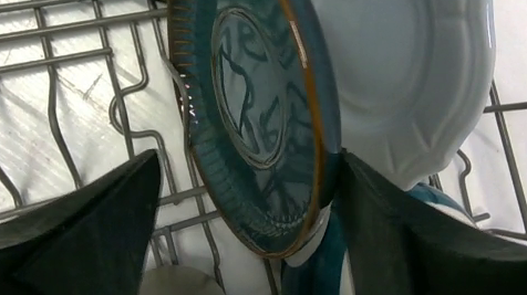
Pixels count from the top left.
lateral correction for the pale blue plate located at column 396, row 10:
Right: 6 cm.
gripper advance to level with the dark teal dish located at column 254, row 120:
4 cm.
